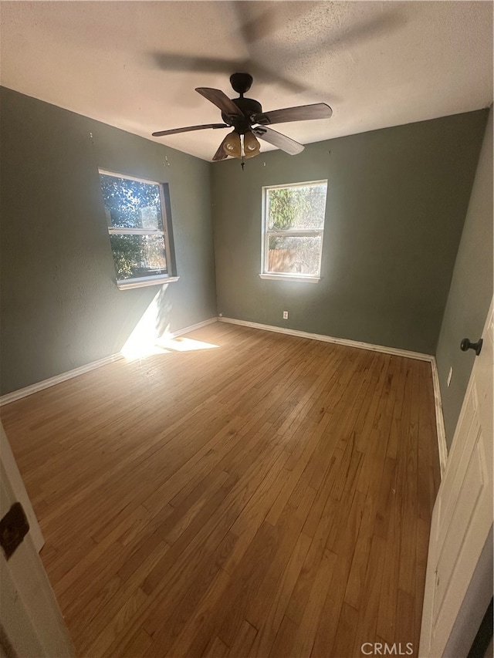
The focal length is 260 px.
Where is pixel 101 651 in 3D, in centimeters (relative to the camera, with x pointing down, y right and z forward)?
(114, -51, 93)

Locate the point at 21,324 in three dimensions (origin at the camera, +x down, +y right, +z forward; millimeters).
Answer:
(-42, -2043, 2396)

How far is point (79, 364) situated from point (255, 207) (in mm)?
3032

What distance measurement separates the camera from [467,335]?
5.62ft

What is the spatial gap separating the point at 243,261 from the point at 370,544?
362cm

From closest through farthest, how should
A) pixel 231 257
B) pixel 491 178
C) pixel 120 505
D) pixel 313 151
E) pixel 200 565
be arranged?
pixel 200 565, pixel 120 505, pixel 491 178, pixel 313 151, pixel 231 257

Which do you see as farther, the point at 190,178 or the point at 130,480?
the point at 190,178

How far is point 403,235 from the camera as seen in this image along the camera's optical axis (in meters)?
2.93

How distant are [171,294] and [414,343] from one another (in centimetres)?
319

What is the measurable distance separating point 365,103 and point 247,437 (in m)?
2.96

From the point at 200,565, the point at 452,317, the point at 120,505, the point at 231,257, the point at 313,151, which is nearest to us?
the point at 200,565

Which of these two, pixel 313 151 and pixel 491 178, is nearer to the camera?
pixel 491 178

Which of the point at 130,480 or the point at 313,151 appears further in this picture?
the point at 313,151

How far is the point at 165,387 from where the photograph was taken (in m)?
2.57

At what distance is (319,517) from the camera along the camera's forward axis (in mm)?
1367

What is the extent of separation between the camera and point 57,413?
2.21 m

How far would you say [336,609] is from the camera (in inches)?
40.8

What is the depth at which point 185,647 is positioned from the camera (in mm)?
945

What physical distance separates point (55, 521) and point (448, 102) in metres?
4.09

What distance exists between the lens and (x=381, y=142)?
9.29 ft

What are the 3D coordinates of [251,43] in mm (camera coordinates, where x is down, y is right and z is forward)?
(-1732, 26, 1601)

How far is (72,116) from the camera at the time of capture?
245 cm

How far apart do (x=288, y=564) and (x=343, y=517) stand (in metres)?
0.37
